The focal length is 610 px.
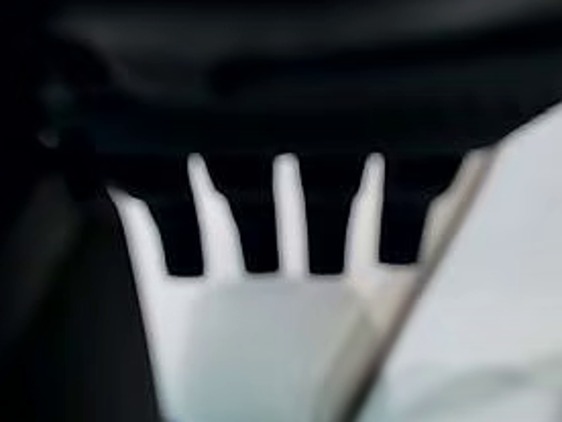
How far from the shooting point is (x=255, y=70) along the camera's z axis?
0.057 meters

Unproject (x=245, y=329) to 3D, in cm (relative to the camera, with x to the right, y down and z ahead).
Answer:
(-1.3, 4.3, 22.0)

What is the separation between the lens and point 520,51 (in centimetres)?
5.6

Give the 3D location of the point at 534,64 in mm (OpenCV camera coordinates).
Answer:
(24, -13, 58)

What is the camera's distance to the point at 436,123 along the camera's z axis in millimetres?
67

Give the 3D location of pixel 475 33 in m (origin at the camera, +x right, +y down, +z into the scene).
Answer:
(0.017, -0.015, 0.054)

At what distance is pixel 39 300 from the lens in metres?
0.050

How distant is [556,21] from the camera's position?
0.054m

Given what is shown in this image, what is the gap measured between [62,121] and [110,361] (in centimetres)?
2.3

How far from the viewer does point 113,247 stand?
6.0 centimetres

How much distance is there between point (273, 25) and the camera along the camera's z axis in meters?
0.052

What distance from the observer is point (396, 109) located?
0.064 metres

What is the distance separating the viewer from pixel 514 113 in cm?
6.6
